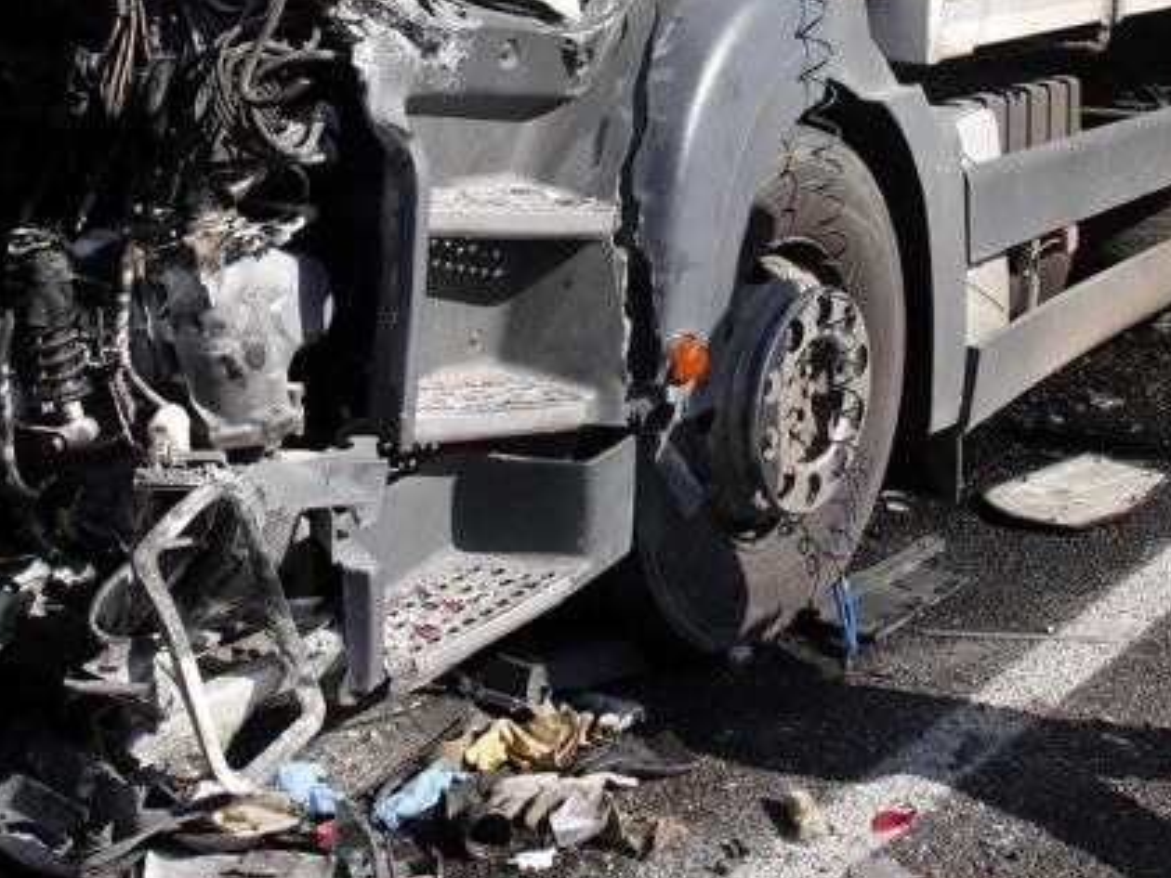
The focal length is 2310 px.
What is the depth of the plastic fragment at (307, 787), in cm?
357.6
